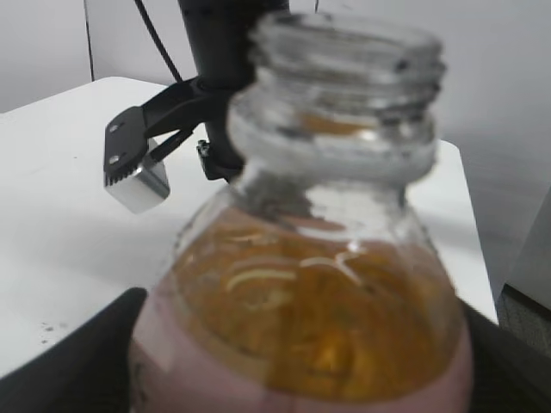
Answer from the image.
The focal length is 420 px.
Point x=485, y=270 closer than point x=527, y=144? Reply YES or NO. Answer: YES
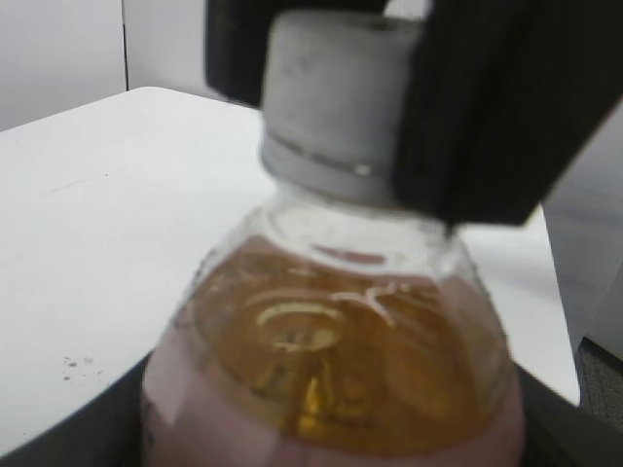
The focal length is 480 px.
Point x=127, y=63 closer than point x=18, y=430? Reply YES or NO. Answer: NO
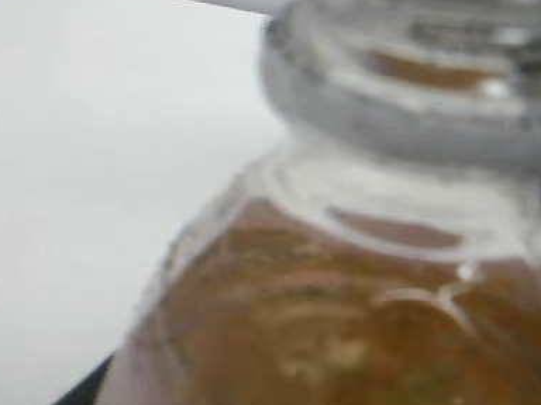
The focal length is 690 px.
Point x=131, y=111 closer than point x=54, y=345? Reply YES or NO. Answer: NO
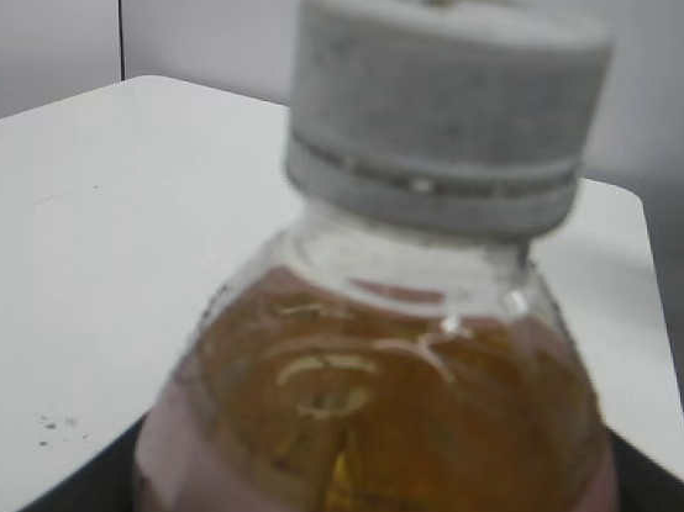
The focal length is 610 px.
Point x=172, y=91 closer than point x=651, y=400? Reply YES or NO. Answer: NO
